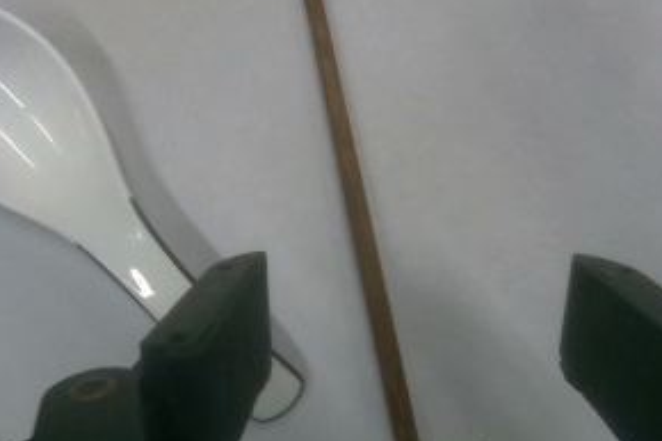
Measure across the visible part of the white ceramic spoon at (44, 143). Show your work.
True span ≈ 3.6 cm
Edges: (0, 202), (84, 91)
Apparent span = √((84 - 0)² + (202 - 91)²) = 139 px
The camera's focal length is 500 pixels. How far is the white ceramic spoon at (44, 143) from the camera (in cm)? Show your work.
Distance = focal length · true span / apparent span = 500 · 3.6 / 139 = 12.9 cm
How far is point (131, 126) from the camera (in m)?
0.140
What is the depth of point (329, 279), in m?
0.139
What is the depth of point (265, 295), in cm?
9.8
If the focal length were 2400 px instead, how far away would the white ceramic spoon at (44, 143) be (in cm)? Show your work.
Distance = focal length · true span / apparent span = 2400 · 3.6 / 139 = 62.2 cm
